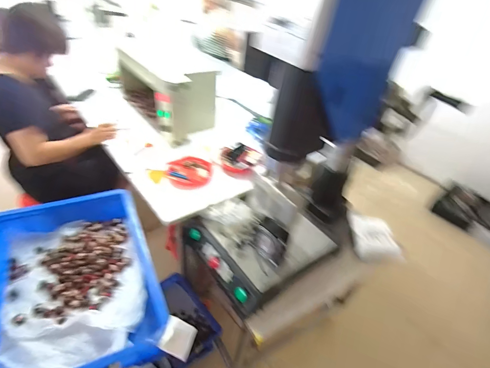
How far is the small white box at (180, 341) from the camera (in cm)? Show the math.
Endpoints: (185, 321), (171, 356)
Actual size: about 9.1 cm
Apparent size = sqrt((185 - 171)^2 + (356 - 321)^2) = 38 px
Focal length: about 280 px
Distance from the camera = focal length * actual size / apparent size = 280 * 9.1 / 38 = 67.1 cm
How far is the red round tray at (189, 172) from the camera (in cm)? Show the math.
Endpoints: (165, 172), (212, 172)
Actual size: about 17.8 cm
Apparent size = 212 - 165 = 47 px
Distance from the camera = focal length * actual size / apparent size = 280 * 17.8 / 47 = 106.0 cm
